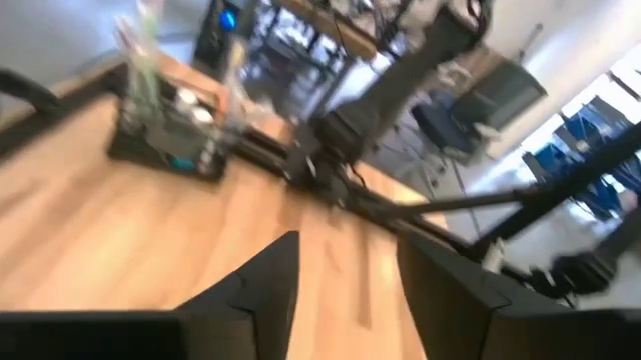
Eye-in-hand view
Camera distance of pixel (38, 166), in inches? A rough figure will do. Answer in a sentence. The range from the camera to pixel (38, 166) is 14 in.
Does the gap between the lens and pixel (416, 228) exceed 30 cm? yep
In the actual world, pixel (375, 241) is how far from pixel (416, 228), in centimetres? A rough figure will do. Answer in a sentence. The actual distance between pixel (375, 241) and pixel (416, 228) is close to 12 cm.
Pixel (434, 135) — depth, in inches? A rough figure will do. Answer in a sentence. The depth of pixel (434, 135) is 91 in.
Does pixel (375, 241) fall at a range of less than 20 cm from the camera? nope
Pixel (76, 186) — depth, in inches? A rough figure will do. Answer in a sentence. From where the picture was taken, pixel (76, 186) is about 15 in away.
